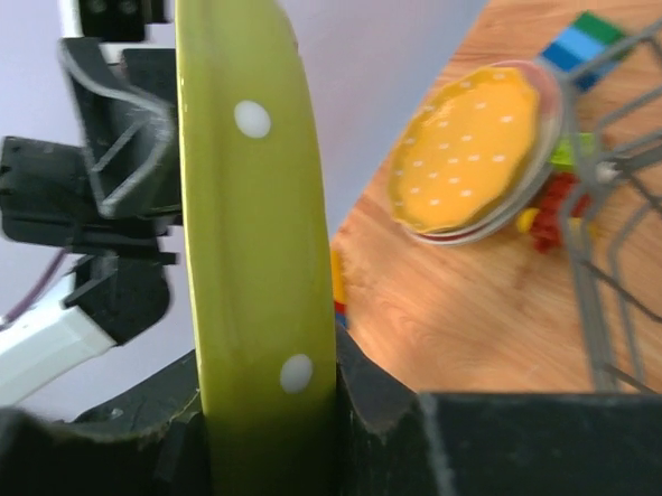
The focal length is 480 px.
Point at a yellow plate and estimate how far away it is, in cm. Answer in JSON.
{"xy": [465, 144], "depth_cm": 52.4}
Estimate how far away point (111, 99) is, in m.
0.242
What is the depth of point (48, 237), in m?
0.332
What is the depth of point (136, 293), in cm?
35.9
